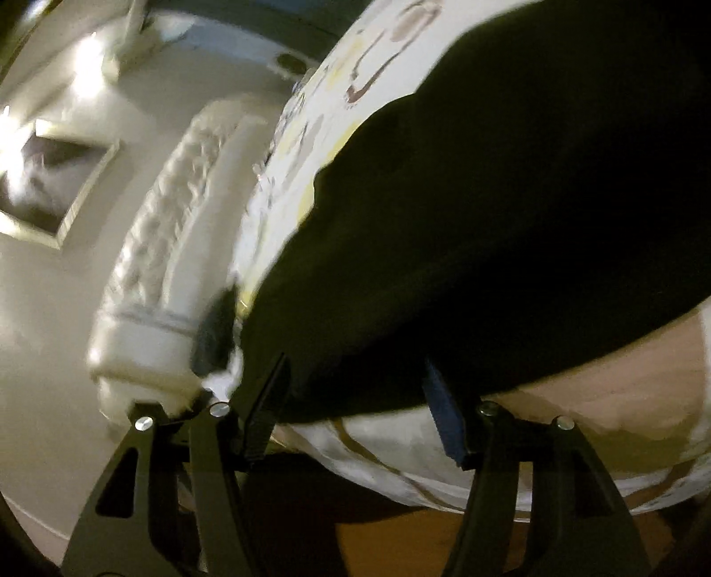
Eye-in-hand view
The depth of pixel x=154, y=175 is 49 in.
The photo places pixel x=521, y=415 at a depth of 3 in.
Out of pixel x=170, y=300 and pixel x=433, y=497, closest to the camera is pixel x=433, y=497.
